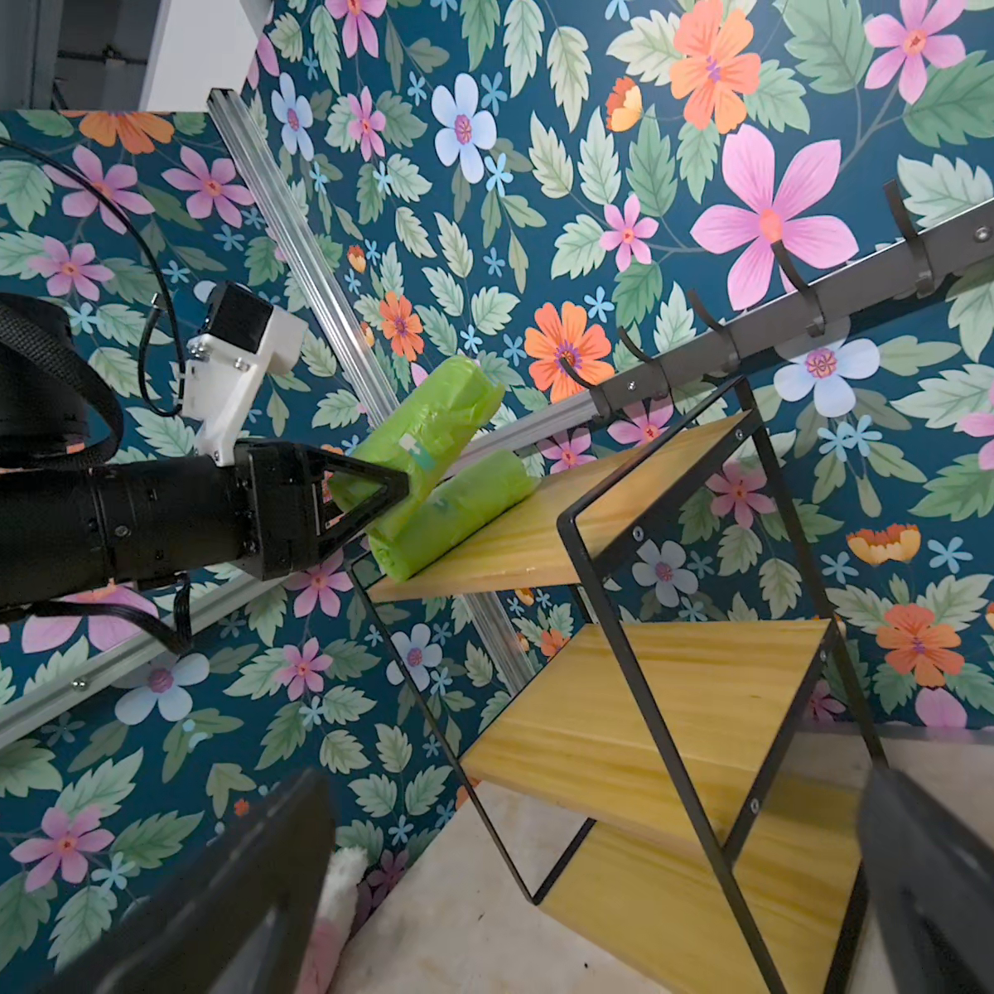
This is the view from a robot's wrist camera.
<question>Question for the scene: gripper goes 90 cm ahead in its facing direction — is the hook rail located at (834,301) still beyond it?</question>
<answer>Nope.</answer>
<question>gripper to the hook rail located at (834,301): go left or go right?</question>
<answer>Right.</answer>
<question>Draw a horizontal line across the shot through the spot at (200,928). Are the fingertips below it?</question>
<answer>Nope.</answer>
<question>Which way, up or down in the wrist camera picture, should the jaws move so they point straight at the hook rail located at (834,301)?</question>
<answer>Up.</answer>
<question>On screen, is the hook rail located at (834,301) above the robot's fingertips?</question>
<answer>Yep.</answer>
